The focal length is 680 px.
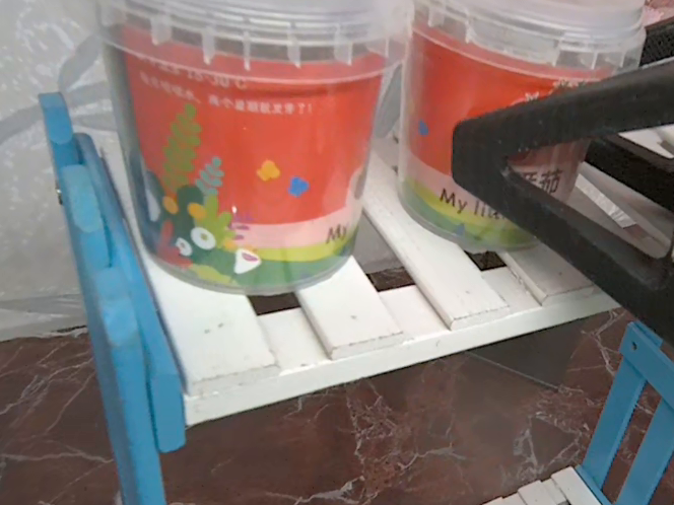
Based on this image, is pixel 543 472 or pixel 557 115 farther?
pixel 543 472

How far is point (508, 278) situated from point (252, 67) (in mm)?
91

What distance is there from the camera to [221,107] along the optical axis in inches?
5.86

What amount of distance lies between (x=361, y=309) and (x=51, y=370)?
0.434 m

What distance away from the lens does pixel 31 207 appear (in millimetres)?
580

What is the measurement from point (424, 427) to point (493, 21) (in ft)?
1.303

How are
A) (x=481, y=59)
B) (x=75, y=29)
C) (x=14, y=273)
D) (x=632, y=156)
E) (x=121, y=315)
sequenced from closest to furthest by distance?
(x=121, y=315)
(x=481, y=59)
(x=632, y=156)
(x=75, y=29)
(x=14, y=273)

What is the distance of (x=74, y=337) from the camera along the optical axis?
0.582 meters

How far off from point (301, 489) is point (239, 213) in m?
0.345

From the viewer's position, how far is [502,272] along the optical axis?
0.647ft

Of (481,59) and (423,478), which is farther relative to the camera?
(423,478)

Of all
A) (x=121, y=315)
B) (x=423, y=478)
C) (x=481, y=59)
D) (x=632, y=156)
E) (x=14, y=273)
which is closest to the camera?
(x=121, y=315)

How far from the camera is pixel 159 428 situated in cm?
15.6

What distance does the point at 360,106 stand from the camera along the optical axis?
0.160 metres

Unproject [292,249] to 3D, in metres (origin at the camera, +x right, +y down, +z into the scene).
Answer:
(-0.009, 0.000, 0.170)

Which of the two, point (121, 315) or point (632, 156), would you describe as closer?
point (121, 315)

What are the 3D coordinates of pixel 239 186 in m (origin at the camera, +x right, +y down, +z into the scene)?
(-0.019, -0.012, 0.158)

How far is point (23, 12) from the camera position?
1.706ft

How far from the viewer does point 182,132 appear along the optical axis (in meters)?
0.154

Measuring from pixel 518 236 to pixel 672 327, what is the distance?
0.192 ft

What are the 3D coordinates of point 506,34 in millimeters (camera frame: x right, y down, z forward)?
(41, -48, 163)

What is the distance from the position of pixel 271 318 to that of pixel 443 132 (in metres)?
0.064

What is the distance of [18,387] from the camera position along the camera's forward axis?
539 mm
